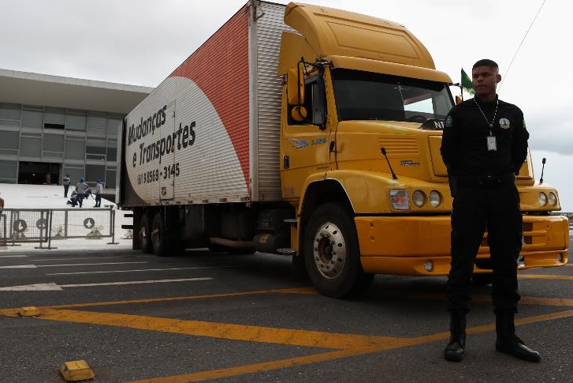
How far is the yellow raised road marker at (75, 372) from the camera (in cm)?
281.8
